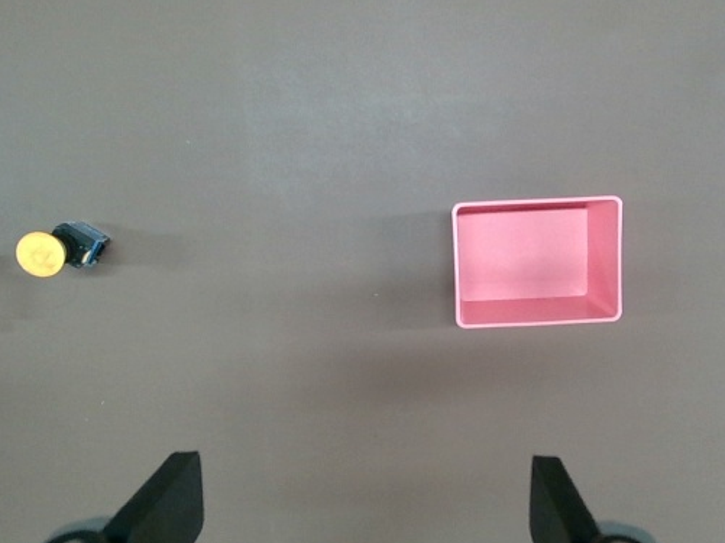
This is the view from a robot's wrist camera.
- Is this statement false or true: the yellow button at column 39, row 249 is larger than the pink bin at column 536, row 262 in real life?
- False.
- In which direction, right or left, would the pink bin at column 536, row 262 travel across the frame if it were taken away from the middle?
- Right.
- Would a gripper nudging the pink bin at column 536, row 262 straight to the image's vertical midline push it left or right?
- Left.
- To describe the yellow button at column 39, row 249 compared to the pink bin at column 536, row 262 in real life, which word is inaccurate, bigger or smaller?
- Bigger.
